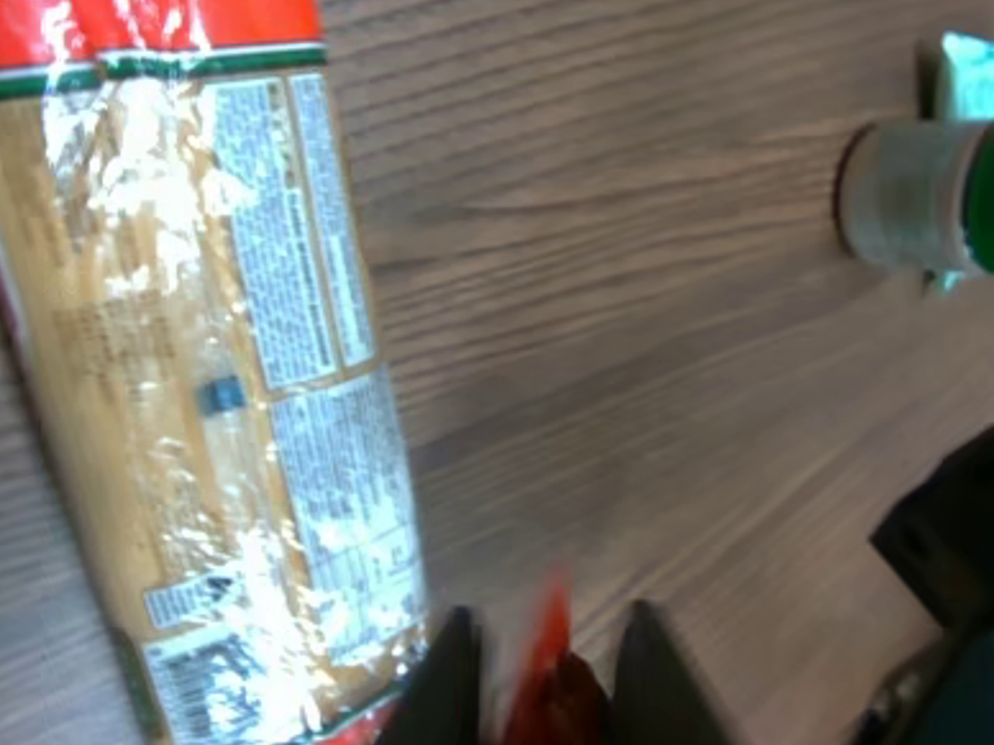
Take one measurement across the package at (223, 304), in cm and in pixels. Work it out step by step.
Real size ≈ 8.1 cm
Endpoints: (23, 369), (362, 260)
Size in pixels = √((362 - 23)² + (369 - 260)²) = 356 px
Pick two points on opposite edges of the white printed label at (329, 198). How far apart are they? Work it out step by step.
Real size ≈ 7.2 cm
Endpoints: (307, 76), (360, 363)
Size in pixels = √((360 - 307)² + (363 - 76)²) = 292 px
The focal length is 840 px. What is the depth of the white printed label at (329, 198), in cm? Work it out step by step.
Distance = focal length · real size / size in pixels = 840 · 7.2 / 292 = 20.7 cm
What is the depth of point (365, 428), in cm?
22.5
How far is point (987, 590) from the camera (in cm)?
14.8
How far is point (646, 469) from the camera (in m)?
0.340
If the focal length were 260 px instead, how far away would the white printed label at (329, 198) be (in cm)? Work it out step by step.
Distance = focal length · real size / size in pixels = 260 · 7.2 / 292 = 6.4 cm
